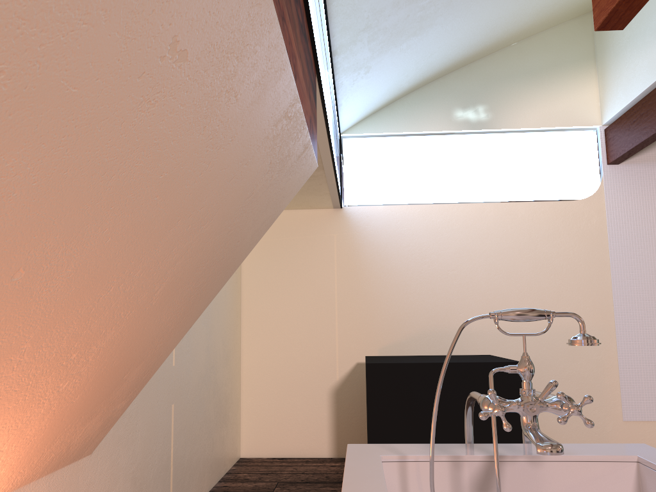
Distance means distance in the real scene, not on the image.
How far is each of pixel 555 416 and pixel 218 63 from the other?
4.01 metres

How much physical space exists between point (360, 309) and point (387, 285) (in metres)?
0.28

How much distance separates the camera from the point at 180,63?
2.93ft

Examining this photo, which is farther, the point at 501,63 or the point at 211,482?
the point at 501,63

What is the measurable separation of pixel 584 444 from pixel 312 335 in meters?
2.96

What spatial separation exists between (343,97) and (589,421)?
10.4 feet

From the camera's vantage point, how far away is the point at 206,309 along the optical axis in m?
3.45

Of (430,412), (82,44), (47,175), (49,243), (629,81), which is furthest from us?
(629,81)

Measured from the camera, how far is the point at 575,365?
424cm

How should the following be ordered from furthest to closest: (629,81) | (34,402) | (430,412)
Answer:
1. (629,81)
2. (430,412)
3. (34,402)

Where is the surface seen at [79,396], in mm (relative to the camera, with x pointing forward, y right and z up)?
(1479, -649, -332)

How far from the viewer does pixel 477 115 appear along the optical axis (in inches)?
179

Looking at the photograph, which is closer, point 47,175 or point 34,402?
point 47,175

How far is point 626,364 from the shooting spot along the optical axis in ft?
13.8

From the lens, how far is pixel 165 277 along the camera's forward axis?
144 cm

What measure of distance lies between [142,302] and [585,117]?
416 centimetres

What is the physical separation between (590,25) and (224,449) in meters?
4.35

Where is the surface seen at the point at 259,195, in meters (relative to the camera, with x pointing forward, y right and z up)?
(1.67, -0.20, 0.21)

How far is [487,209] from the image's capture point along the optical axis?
442 centimetres

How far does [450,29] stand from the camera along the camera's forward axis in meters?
3.85

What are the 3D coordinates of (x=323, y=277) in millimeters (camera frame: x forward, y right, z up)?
(4425, -37, -65)

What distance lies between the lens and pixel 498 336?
4.29 metres

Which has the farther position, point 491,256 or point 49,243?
point 491,256
